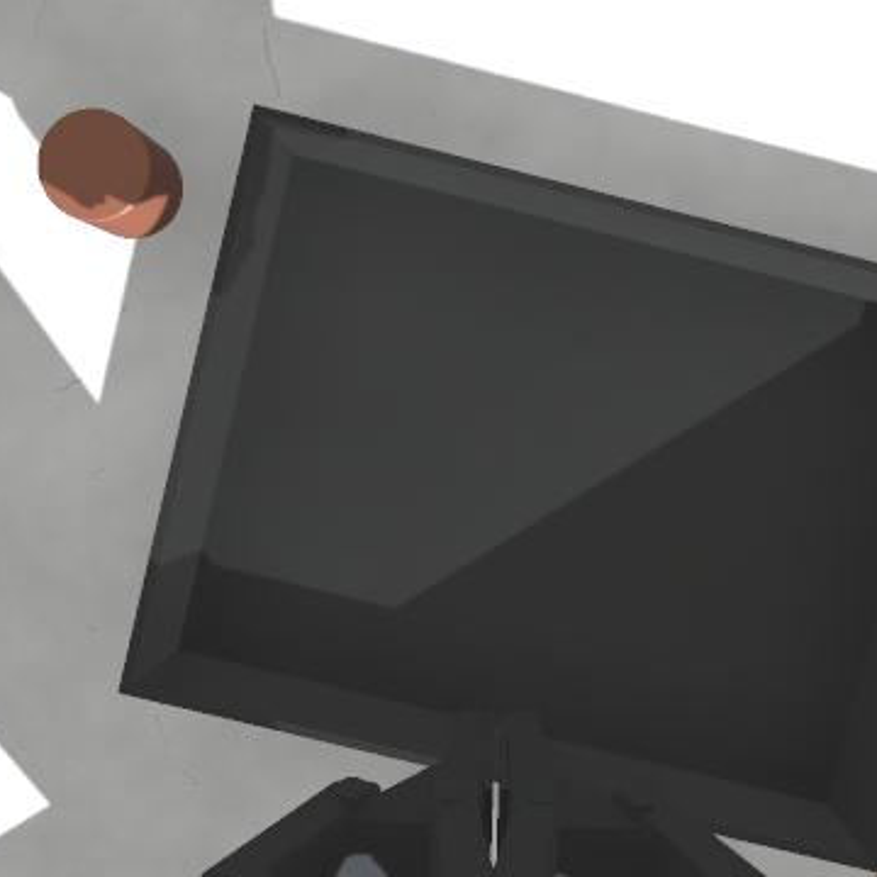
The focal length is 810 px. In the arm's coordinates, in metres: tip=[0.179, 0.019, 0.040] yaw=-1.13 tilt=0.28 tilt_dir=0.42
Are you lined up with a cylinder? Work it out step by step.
Cylinder: at (108, 174)
Spot straight below the gripper: (500, 599)
Offset right in the image ≈ -0.117 m
Offset up in the image ≈ 0.127 m
Image right, in the arm's axes = (cos(yaw), sin(yaw)) = (cos(-1.13), sin(-1.13)) = (0.427, -0.904)
Image up, in the arm's axes = (-sin(yaw), cos(yaw)) = (0.904, 0.427)
Move = offset right × image right + offset up × image up = -0.117 × (0.427, -0.904) + 0.127 × (0.904, 0.427) = (0.065, 0.160) m
Goal = tip + move = (0.179, 0.019) + (0.065, 0.160) = (0.244, 0.179) m
Distance to move = √(0.065² + 0.160²) = 0.173 m
Lined up (within 0.02 m)? 0.173 ≥ 0.02, so no
